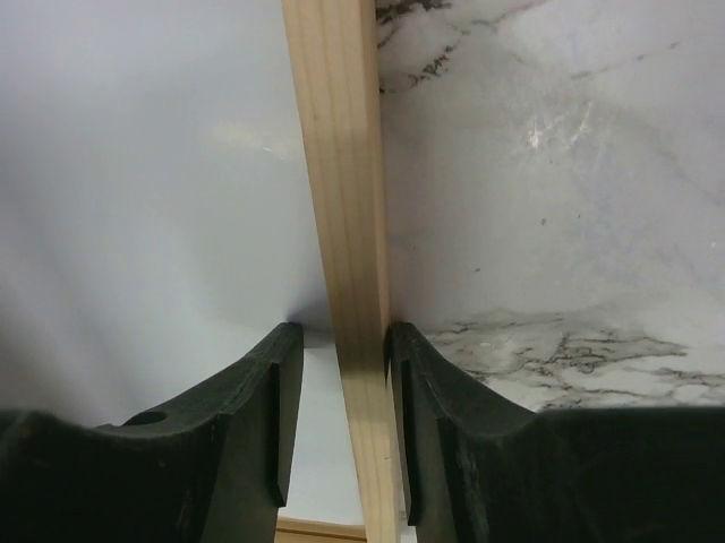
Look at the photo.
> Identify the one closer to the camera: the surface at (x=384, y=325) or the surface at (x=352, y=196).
the surface at (x=352, y=196)
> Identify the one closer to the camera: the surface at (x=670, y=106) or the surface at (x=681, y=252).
the surface at (x=670, y=106)
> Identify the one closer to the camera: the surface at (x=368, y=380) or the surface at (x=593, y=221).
the surface at (x=593, y=221)
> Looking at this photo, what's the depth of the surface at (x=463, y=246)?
12.9 cm
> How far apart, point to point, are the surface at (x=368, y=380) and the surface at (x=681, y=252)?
9.7 cm
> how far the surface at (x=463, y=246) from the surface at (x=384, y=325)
3.3 cm
